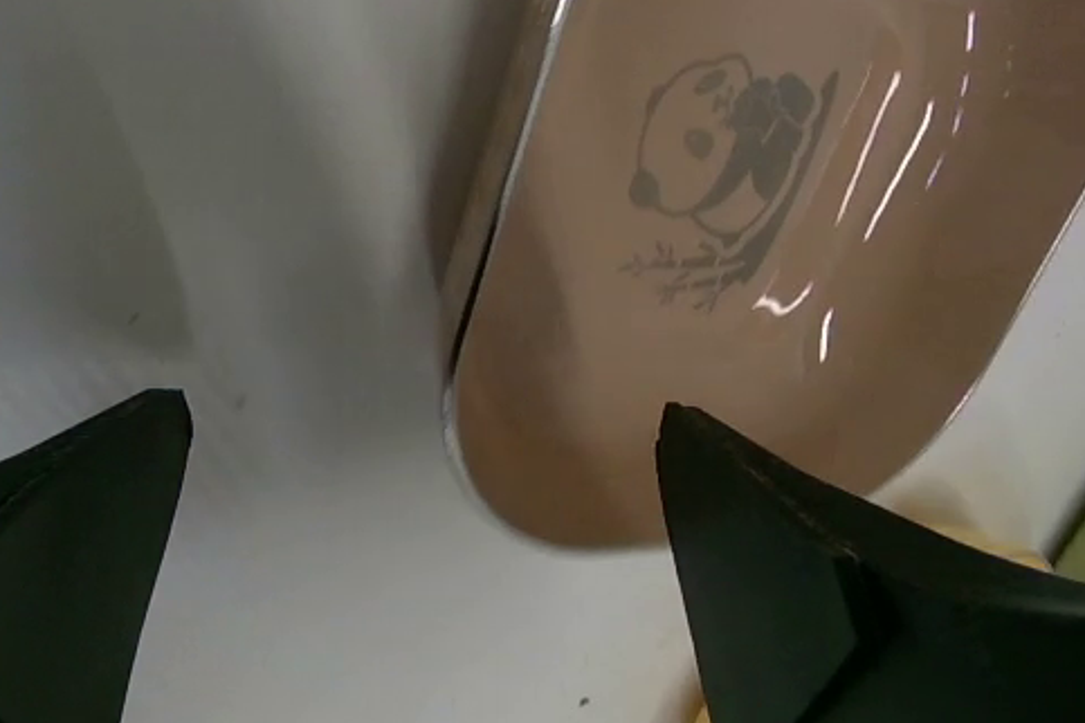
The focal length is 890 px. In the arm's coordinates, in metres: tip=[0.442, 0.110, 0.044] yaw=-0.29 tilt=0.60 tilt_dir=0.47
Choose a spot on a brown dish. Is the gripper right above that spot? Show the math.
Brown dish: at (827, 66)
Going straight down, the gripper lands at: (357, 345)
Gap right in the picture ≈ 0.106 m
Gap up in the picture ≈ 0.045 m
Picture right, in the arm's axes = (cos(yaw), sin(yaw)) = (cos(-0.29), sin(-0.29)) = (0.958, -0.286)
Picture up, in the arm's axes = (-sin(yaw), cos(yaw)) = (0.286, 0.958)
Move = gap right · picture right + gap up · picture up = 0.106 · (0.958, -0.286) + 0.045 · (0.286, 0.958) = (0.114, 0.013) m
Target = tip + move = (0.442, 0.110) + (0.114, 0.013) = (0.556, 0.123) m
Length of the move = √(0.114² + 0.013²) = 0.115 m
Lined up (within 0.02 m)? 0.115 ≥ 0.02, so no
